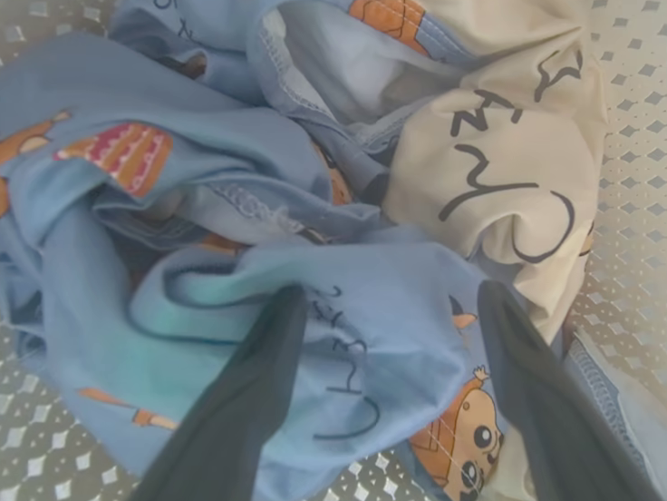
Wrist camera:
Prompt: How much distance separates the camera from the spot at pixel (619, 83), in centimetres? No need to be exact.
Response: roughly 18 cm

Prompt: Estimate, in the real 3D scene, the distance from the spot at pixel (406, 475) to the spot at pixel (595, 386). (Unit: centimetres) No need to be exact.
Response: roughly 10 cm

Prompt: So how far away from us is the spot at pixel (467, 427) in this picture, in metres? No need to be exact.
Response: roughly 0.20 m

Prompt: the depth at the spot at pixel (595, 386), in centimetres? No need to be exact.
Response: roughly 19 cm

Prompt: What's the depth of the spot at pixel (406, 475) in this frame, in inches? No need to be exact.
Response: roughly 8 in

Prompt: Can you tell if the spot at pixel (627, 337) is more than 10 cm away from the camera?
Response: yes

